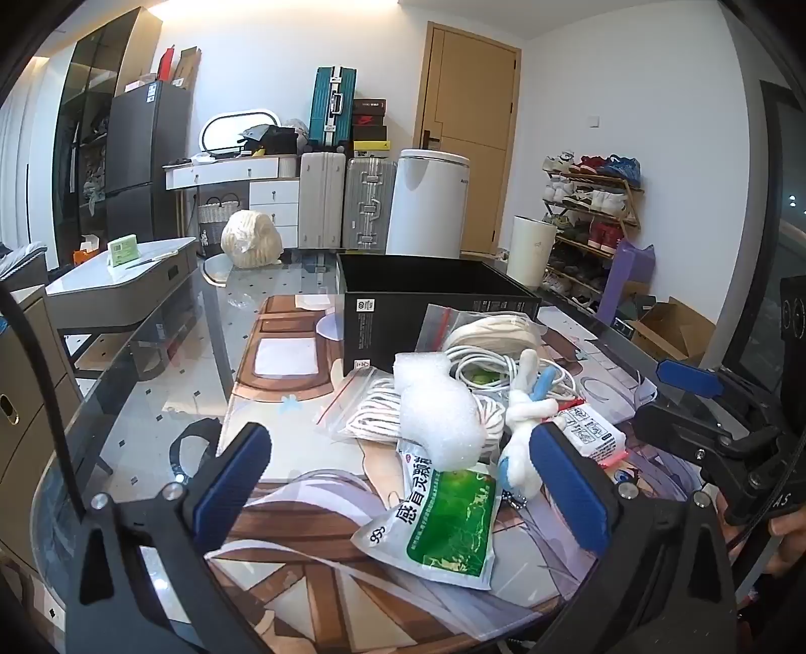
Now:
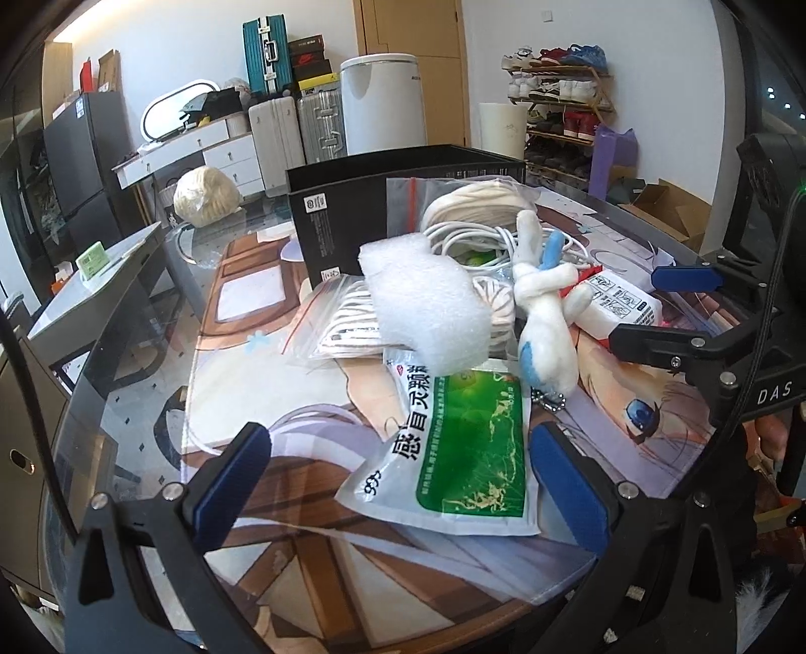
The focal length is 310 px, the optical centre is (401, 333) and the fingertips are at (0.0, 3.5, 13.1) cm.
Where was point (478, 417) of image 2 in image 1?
[460, 503]
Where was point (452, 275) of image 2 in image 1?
[463, 401]
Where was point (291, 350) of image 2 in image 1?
[324, 424]
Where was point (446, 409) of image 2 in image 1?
[438, 493]
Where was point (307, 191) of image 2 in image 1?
[361, 294]
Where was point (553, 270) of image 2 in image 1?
[539, 403]
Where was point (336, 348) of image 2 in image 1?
[361, 431]
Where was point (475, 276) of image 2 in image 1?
[478, 396]
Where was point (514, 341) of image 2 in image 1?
[497, 452]
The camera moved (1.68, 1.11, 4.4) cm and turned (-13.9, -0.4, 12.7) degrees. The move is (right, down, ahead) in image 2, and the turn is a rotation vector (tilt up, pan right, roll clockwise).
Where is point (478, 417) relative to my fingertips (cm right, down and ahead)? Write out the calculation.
Same point in image 1: (460, 503)
Lens distortion: too large to triangulate
Depth by eye ≈ 11.5 cm
Right of the camera ≈ 3.0 cm
Down from the camera ≈ 3.2 cm
Offset = (right, down, depth) - fingertips = (3.0, 3.2, 11.5) - (0.0, 3.5, 13.1) = (3.0, -0.3, -1.6) cm
Would the fingertips close on that exact spot? maybe
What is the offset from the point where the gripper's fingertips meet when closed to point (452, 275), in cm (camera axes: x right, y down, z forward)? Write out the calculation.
Same point in image 1: (463, 401)
Lens distortion: too large to triangulate
Depth by eye ≈ 11.6 cm
Right of the camera = (x - centre x) * depth / focal length = (452 - 401) * 11.6 / 310 = 1.9 cm
Down from the camera = (y - centre y) * depth / focal length = (275 - 333) * 11.6 / 310 = -2.2 cm
Offset = (right, down, depth) - fingertips = (1.9, -2.2, 11.6) - (0.0, 3.5, 13.1) = (1.9, -5.7, -1.5) cm
Would the fingertips close on that exact spot? no
